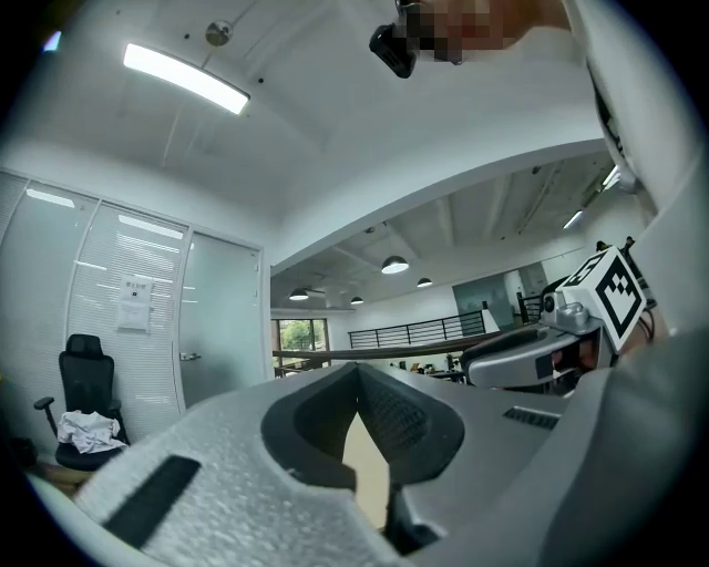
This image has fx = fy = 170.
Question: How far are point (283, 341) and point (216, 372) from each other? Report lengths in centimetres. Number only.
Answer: 478

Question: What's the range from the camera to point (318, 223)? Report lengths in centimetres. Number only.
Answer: 183

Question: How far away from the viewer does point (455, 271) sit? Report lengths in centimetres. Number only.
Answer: 600

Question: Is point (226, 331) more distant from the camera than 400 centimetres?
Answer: nope

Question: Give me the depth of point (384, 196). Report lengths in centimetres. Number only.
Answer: 139

